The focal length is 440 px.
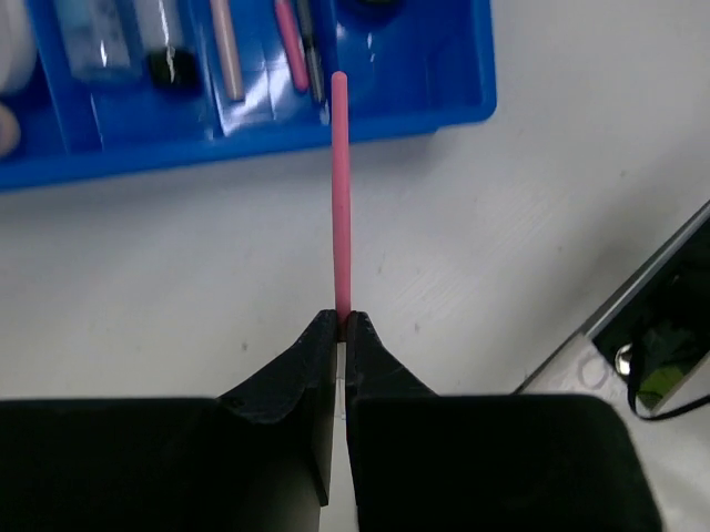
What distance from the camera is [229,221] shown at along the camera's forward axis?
326mm

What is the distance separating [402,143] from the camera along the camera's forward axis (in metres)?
0.34

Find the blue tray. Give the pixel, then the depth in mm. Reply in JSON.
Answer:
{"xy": [466, 104], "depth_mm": 285}

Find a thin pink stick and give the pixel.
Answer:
[341,198]

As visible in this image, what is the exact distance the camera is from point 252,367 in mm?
348

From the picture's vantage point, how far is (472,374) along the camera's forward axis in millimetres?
392

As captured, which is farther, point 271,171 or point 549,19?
point 549,19

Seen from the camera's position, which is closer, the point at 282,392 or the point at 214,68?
the point at 282,392

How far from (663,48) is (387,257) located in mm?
304

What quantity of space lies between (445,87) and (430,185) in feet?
0.25

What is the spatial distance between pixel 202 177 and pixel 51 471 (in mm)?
312

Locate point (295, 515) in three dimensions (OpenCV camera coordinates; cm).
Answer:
(-1.1, 4.2, 7.4)

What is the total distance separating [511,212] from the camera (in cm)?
37.2

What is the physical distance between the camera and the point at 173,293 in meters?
0.33

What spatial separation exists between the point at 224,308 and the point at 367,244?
4.85 inches

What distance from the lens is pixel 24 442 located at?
1.26 inches

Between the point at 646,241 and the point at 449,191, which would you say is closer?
the point at 449,191

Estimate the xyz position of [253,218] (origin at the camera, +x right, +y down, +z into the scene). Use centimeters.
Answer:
(-7.9, -4.1, 32.9)

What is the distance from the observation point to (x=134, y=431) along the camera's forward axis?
33 millimetres
